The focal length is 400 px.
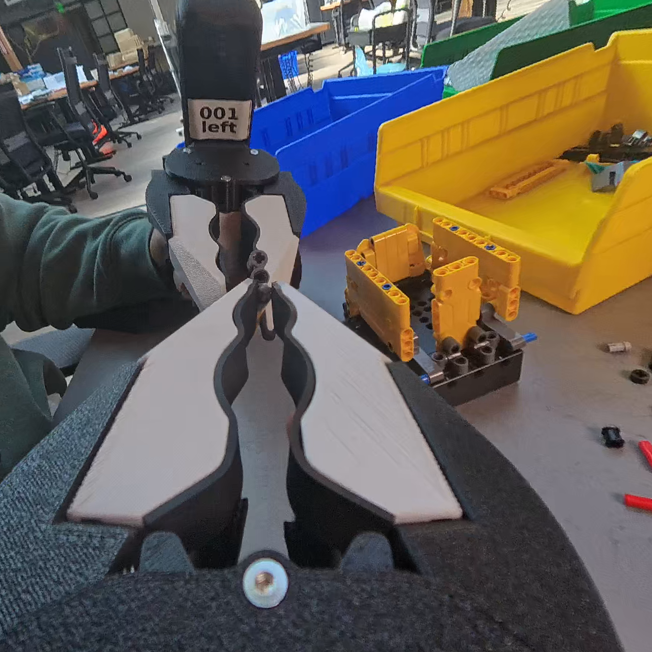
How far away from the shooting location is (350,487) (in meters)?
0.069

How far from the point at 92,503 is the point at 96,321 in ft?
1.206

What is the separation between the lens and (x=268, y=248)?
202 mm

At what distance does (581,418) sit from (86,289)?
376 mm

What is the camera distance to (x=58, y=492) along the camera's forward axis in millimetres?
61

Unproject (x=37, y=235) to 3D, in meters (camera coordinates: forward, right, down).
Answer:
(0.332, -0.265, -0.083)

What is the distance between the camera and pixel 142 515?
0.196 ft

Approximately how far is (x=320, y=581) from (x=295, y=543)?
0.163 meters

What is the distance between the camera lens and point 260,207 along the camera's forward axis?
0.228m

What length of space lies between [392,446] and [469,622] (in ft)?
0.097

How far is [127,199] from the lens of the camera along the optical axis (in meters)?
3.144

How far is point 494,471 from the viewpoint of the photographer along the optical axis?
0.076m

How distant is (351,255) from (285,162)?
172 millimetres

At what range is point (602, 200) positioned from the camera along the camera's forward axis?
0.391 meters

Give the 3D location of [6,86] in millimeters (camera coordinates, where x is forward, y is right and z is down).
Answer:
(2597, -2332, -1746)

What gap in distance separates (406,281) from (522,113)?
0.265 m

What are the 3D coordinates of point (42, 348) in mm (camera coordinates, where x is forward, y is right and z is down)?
(393, -308, 24)

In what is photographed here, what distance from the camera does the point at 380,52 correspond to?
273.2 cm
